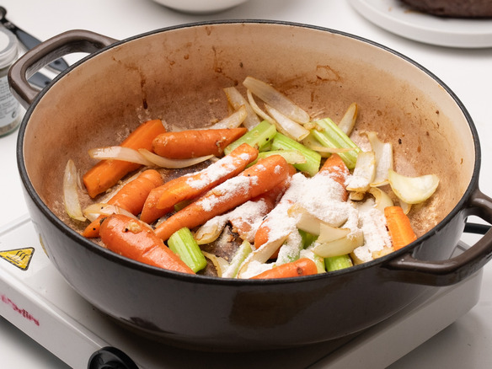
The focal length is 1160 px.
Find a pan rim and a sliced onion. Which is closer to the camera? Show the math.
Pan rim: pixel (217, 279), depth ≈ 59.0 cm
Sliced onion: pixel (171, 162), depth ≈ 79.5 cm
Compare the depths: 59.0 < 79.5
Closer to the camera: pan rim
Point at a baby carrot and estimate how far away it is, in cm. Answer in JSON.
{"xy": [227, 195], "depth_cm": 73.9}
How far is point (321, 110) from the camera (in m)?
0.826
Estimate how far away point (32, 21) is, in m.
1.032
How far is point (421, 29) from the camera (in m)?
1.005
